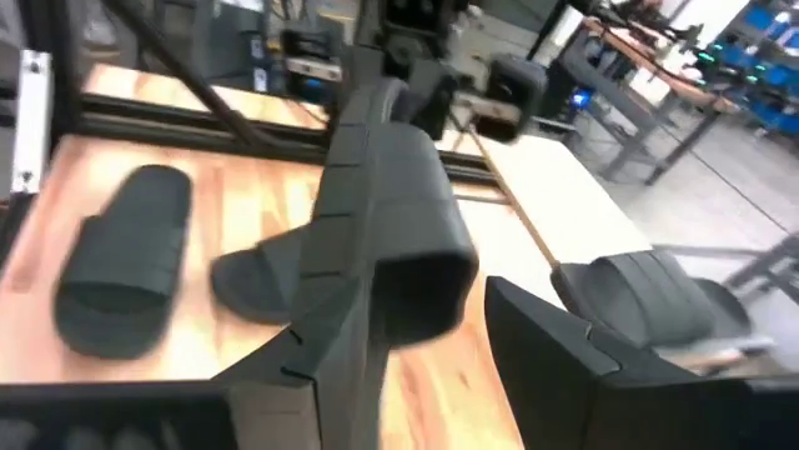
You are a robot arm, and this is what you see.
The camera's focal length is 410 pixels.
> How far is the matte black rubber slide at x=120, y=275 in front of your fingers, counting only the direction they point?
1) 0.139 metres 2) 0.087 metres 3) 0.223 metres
3) 0.223 metres
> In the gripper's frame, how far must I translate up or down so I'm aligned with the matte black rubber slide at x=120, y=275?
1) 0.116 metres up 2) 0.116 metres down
2) 0.116 metres down
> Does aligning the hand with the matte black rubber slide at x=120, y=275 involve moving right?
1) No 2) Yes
1) No
